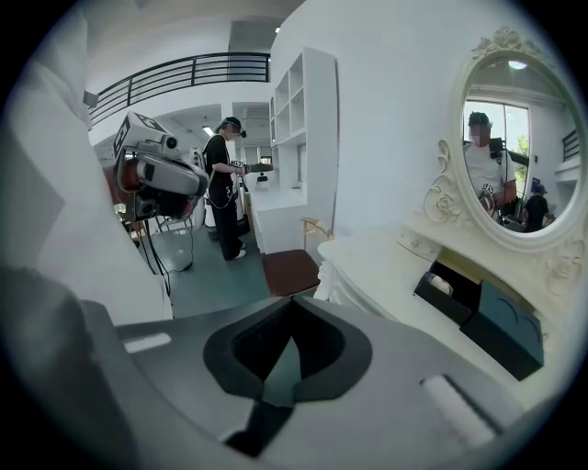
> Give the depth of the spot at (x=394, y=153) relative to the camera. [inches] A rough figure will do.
Somewhere near 23 in.
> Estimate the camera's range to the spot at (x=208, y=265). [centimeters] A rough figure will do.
The camera is 173 cm from the spot at (x=208, y=265).
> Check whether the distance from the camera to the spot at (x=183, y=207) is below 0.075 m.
no
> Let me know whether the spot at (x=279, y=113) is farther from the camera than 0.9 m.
yes
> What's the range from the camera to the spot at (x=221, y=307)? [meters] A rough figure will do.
The depth is 1.19 m.
